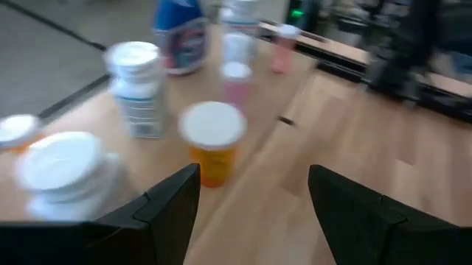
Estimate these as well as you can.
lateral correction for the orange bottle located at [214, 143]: left
